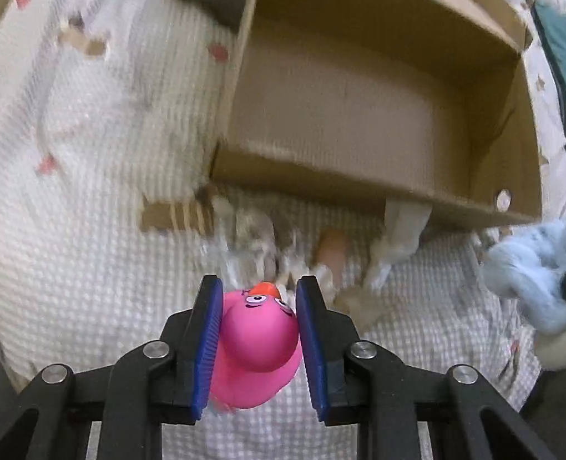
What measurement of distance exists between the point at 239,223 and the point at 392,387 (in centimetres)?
19.3

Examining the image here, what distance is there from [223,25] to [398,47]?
193 mm

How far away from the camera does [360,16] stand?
0.28m

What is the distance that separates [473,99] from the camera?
34.3 centimetres

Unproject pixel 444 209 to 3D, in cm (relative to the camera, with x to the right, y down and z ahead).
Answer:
(13.0, -1.4, 25.2)

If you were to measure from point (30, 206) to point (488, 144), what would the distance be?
1.445 feet

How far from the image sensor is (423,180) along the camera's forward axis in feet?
1.08

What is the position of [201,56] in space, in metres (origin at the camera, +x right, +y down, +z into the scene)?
(-0.078, -0.167, 0.294)

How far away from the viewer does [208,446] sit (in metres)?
0.20

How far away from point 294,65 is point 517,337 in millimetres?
374

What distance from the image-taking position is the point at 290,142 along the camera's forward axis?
294 millimetres

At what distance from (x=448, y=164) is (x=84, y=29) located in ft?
1.35

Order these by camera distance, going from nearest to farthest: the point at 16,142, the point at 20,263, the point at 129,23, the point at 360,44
1. the point at 20,263
2. the point at 16,142
3. the point at 129,23
4. the point at 360,44

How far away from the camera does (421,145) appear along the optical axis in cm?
33.5

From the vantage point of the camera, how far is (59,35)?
243 millimetres

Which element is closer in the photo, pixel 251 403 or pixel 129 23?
pixel 251 403

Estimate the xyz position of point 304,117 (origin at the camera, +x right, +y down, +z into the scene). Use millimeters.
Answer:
(20, -103, 302)

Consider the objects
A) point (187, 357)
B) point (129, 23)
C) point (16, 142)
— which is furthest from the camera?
point (129, 23)

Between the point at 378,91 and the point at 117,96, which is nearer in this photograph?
the point at 117,96

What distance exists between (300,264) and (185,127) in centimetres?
14.7

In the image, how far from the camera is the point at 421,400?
69 mm

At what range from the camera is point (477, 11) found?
0.30 metres

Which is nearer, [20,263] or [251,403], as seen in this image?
[251,403]
